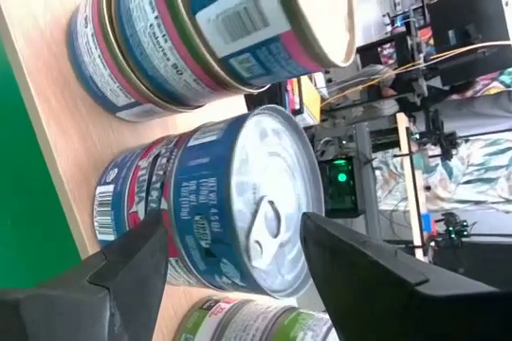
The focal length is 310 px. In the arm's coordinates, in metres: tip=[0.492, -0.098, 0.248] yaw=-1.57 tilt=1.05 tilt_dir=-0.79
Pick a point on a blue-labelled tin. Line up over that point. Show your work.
Blue-labelled tin: at (245, 185)
Spot straight below the gripper: (241, 223)
Offset right in the image ≈ -0.001 m
Offset up in the image ≈ 0.014 m
Image right, in the arm's axes = (cos(yaw), sin(yaw)) = (cos(-1.57), sin(-1.57)) = (0.001, -1.000)
Image up, in the arm's axes = (-sin(yaw), cos(yaw)) = (1.000, 0.001)
Move = offset right × image right + offset up × image up = -0.001 × (0.001, -1.000) + 0.014 × (1.000, 0.001) = (0.014, 0.001) m
Goal = tip + move = (0.492, -0.098) + (0.014, 0.001) = (0.506, -0.097) m
Length of the move = √(0.014² + 0.001²) = 0.014 m
Already lined up (within 0.02 m)? 0.014 < 0.02, so yes
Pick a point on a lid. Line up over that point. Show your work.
Lid: at (277, 184)
Spot straight below the gripper: (241, 223)
Offset right in the image ≈ 0.022 m
Offset up in the image ≈ 0.019 m
Image right, in the arm's axes = (cos(yaw), sin(yaw)) = (cos(-1.57), sin(-1.57)) = (0.001, -1.000)
Image up, in the arm's axes = (-sin(yaw), cos(yaw)) = (1.000, 0.001)
Move = offset right × image right + offset up × image up = 0.022 × (0.001, -1.000) + 0.019 × (1.000, 0.001) = (0.019, -0.022) m
Goal = tip + move = (0.492, -0.098) + (0.019, -0.022) = (0.511, -0.120) m
Length of the move = √(0.019² + (-0.022)²) = 0.029 m
Already lined up (within 0.02 m)? 0.029 ≥ 0.02, so no
